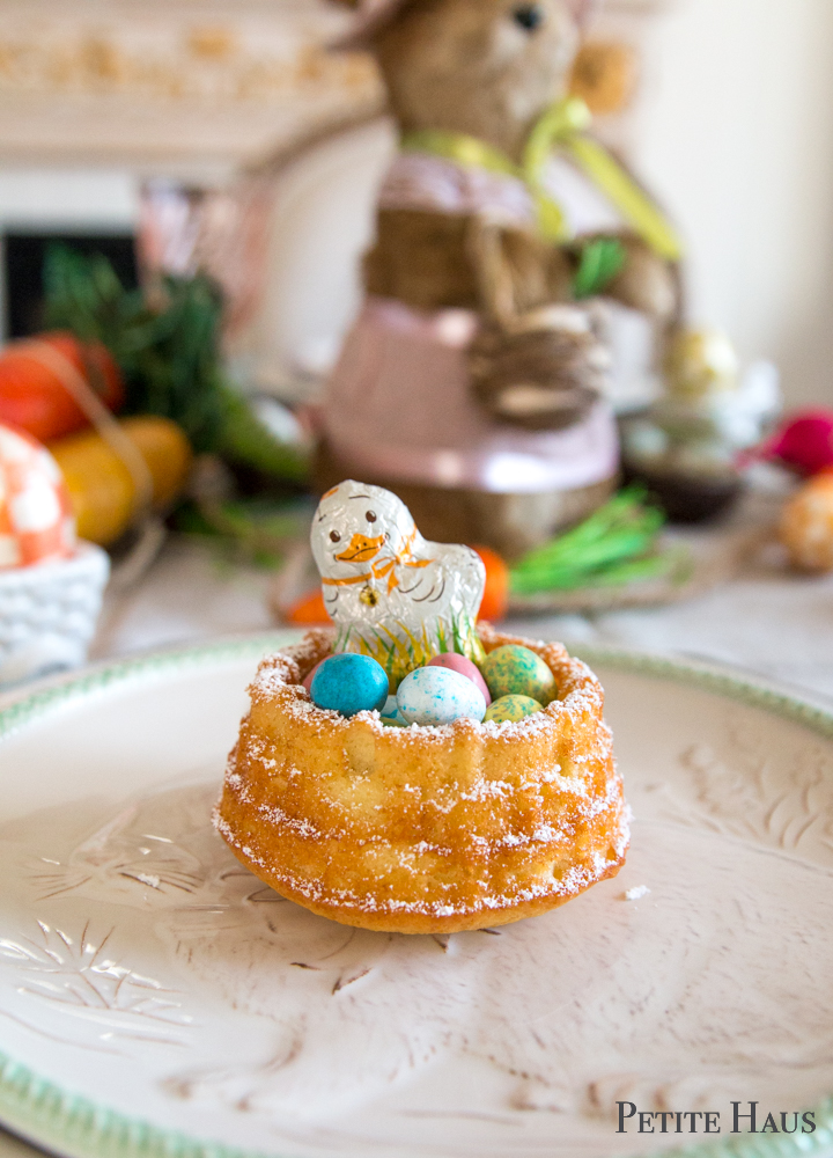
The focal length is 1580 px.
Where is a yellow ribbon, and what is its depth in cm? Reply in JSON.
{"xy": [533, 166], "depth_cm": 68.9}
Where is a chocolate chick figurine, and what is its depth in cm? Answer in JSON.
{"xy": [393, 581], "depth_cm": 39.1}
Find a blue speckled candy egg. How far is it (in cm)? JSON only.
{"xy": [439, 697], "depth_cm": 36.7}
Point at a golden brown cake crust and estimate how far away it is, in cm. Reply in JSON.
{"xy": [422, 801], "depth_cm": 35.4}
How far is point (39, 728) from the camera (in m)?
0.425
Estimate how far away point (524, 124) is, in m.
0.685
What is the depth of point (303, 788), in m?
0.361
